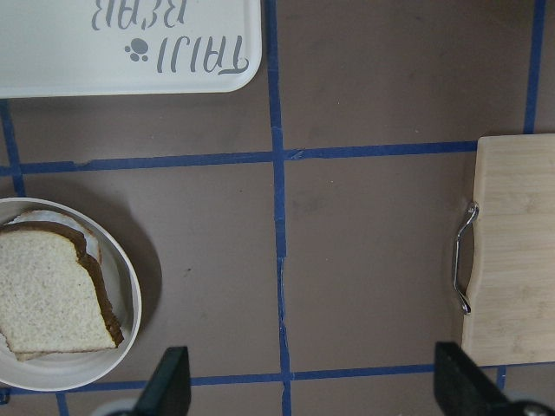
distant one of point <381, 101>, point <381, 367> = point <381, 367>
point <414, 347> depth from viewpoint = 43 cm
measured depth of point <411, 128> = 38 cm
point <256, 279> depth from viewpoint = 41 cm
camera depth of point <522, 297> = 40 cm
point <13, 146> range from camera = 37 cm
